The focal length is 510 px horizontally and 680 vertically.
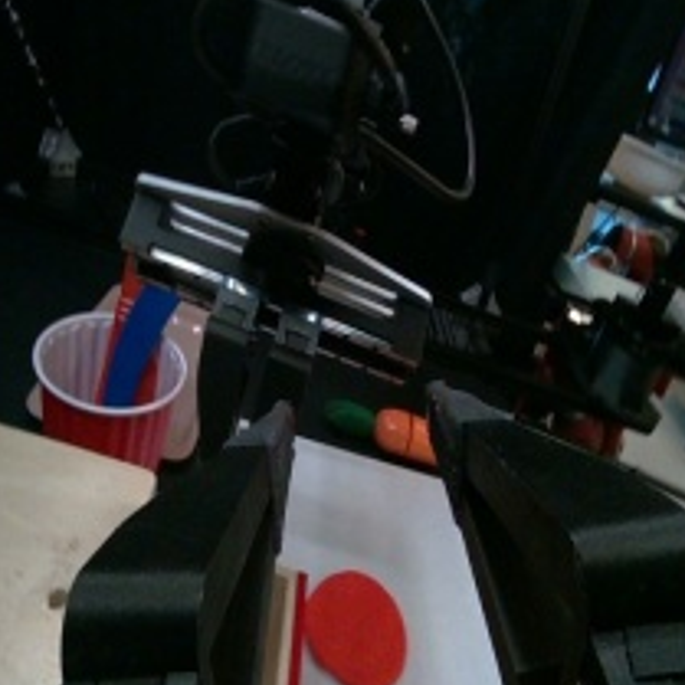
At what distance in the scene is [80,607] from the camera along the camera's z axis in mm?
71

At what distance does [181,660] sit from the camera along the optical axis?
0.070 m

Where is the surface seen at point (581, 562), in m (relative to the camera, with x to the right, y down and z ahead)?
(0.034, 0.023, 0.071)

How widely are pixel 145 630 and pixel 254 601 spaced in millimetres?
43

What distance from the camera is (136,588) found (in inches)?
2.86

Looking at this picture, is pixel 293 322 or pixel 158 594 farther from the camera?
pixel 293 322

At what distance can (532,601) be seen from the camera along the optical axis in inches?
4.22

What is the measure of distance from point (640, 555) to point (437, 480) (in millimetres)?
467

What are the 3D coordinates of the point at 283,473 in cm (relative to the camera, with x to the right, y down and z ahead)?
(-1.5, 2.5, 13.2)

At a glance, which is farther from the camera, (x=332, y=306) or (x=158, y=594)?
(x=332, y=306)

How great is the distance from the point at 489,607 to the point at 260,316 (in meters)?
0.159

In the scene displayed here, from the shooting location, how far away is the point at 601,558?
72mm

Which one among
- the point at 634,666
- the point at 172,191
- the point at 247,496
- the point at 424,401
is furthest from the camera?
the point at 424,401

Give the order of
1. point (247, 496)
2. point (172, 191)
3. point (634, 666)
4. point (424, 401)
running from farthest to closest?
1. point (424, 401)
2. point (172, 191)
3. point (247, 496)
4. point (634, 666)

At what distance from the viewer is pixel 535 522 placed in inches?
3.31

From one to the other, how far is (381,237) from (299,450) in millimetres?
496

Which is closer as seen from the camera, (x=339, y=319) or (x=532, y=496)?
(x=532, y=496)

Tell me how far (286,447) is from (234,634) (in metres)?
0.040

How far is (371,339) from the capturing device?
254mm

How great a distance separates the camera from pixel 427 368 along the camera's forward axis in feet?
2.348

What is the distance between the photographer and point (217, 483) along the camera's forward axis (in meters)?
0.099

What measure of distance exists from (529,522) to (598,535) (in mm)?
14

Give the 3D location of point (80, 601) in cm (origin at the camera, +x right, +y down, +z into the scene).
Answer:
(-3.7, 2.7, 7.2)
